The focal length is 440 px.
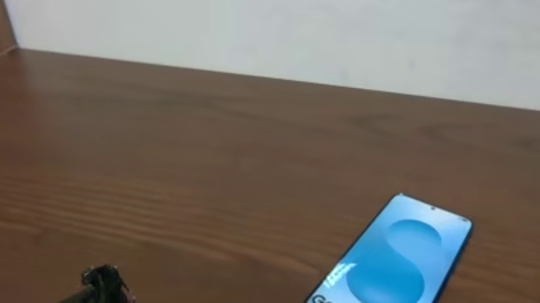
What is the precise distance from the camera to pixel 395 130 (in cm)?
50.2

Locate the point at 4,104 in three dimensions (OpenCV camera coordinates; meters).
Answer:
(-0.298, -0.053, 0.549)

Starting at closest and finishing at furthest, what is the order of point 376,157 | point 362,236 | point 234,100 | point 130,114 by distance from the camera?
1. point 362,236
2. point 376,157
3. point 130,114
4. point 234,100

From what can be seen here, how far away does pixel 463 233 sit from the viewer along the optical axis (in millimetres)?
338

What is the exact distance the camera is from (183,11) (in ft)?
2.01

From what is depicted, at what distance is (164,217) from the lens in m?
0.38

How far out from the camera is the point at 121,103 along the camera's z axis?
1.823ft

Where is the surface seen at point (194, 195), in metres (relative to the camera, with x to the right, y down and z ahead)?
(-0.065, 0.039, 0.400)

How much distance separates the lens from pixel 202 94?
581 mm

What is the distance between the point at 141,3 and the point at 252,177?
33.6cm

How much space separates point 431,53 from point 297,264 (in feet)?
1.19

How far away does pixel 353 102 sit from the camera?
566 mm

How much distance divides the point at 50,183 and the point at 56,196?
24 millimetres

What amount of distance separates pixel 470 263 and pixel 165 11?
49.9cm

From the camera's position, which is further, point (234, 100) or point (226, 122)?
point (234, 100)

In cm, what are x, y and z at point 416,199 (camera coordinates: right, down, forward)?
(13.5, 4.4, 39.1)

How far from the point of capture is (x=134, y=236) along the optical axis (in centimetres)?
35.7

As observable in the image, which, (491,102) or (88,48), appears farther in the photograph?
(88,48)

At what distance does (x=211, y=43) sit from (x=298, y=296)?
0.42 m

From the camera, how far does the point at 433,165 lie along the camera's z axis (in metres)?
0.44

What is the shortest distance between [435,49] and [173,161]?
1.152 feet

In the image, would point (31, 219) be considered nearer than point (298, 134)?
Yes

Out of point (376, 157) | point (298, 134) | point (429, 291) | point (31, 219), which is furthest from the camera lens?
point (298, 134)
